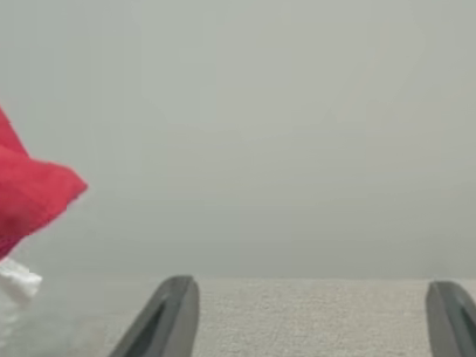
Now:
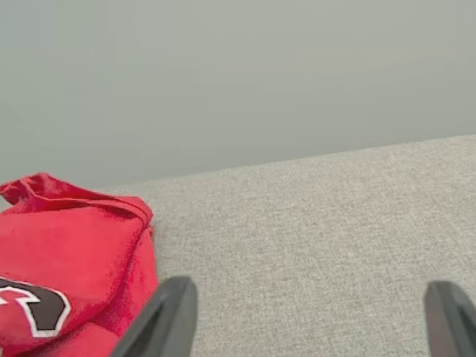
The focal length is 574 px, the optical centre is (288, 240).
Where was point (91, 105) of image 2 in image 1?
[387, 189]
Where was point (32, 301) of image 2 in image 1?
out of view
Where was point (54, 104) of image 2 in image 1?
[352, 184]
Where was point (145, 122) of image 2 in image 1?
[437, 210]
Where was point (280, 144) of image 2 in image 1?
out of view
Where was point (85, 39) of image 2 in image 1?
[397, 127]
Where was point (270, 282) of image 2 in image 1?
out of view
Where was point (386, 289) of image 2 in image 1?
out of view
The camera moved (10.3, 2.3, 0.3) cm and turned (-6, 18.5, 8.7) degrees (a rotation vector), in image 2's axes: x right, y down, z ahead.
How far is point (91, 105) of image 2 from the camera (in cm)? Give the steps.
In image 1: (387, 189)
Lens distortion: small
Without the rotation = (387, 189) rotated by (6, -18.5, -8.7) degrees = (187, 127)
Parallax in x = 187 − 91 = 96 px
Pixels from centre = 187 − 288 = -101 px
Depth = (focal length × move right − pixels from centre × move ahead) ÷ parallax = (574 × 10.3 − (-101) × 0.3) ÷ 96 = (5912.2 − (-30.3)) ÷ 96 = 5942.5 ÷ 96 = 61.9 cm
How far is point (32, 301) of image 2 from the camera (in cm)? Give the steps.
In image 1: out of view, so can't triangulate
Estimated depth ≈ 22.3 cm
